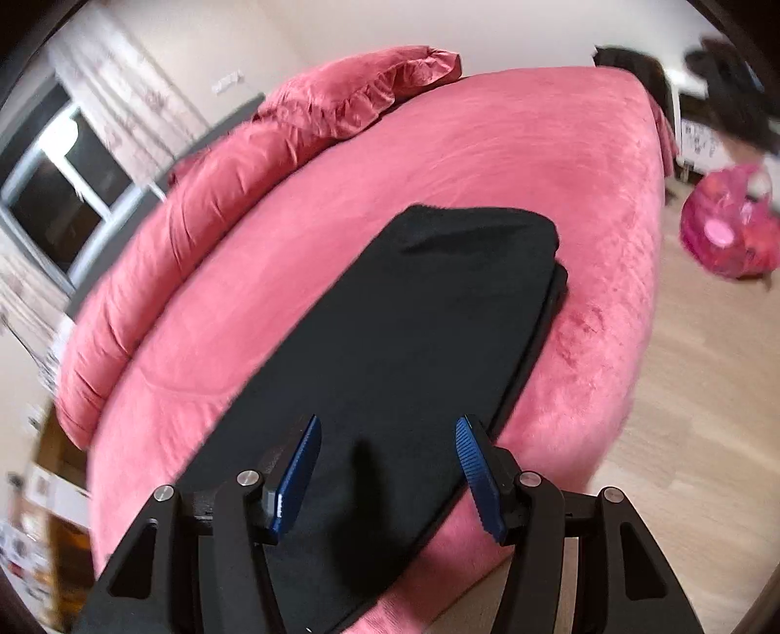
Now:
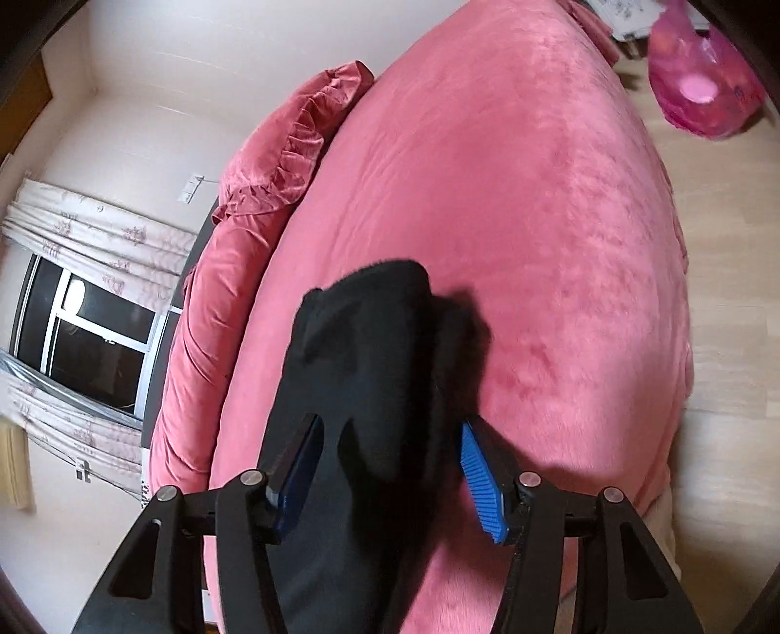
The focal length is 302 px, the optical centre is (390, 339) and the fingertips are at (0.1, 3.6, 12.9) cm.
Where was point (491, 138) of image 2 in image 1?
[584, 185]
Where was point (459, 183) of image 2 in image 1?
[553, 198]
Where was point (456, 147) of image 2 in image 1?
[553, 174]
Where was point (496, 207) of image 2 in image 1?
[580, 225]
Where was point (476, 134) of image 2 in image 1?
[571, 174]
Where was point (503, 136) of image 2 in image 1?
[594, 188]
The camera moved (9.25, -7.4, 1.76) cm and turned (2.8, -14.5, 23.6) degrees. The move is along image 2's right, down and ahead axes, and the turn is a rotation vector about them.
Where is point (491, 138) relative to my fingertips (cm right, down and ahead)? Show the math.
In image 1: (584, 185)
Lens distortion: too large to triangulate
Depth ~ 16.7 cm
Right of the camera ~ 7.0 cm
Down from the camera ~ -14.0 cm
Offset = (right, down, depth) - fingertips = (7.0, -14.0, 16.7) - (0.1, 3.6, 12.9) = (6.9, -17.6, 3.8) cm
Would the fingertips close on that exact spot? no
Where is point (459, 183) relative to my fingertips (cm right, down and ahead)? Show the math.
In image 1: (553, 198)
Lens distortion: too large to triangulate
Depth ~ 18.0 cm
Right of the camera ~ 4.6 cm
Down from the camera ~ -10.5 cm
Offset = (right, down, depth) - fingertips = (4.6, -10.5, 18.0) - (0.1, 3.6, 12.9) = (4.5, -14.1, 5.1) cm
Would the fingertips close on that exact spot? no
